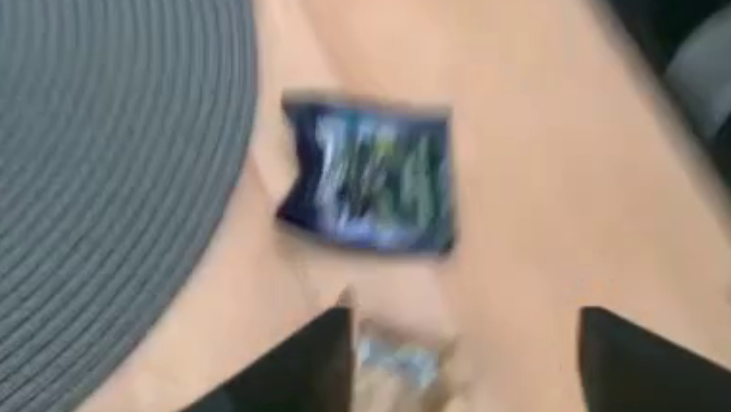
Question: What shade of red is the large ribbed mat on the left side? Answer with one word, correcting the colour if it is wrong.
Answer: Grey

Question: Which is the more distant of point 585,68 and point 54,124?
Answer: point 585,68

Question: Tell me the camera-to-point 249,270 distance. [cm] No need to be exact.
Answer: 23 cm

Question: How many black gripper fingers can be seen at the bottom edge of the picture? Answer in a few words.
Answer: Two gripper fingers

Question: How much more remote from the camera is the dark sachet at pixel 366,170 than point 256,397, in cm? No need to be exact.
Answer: 17 cm

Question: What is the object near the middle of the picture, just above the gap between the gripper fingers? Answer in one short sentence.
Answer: It is a small, dark blue, shiny packet.

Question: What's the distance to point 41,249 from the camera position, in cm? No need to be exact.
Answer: 22 cm

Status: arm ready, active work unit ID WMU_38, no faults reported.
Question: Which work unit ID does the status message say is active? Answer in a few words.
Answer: WMU_38

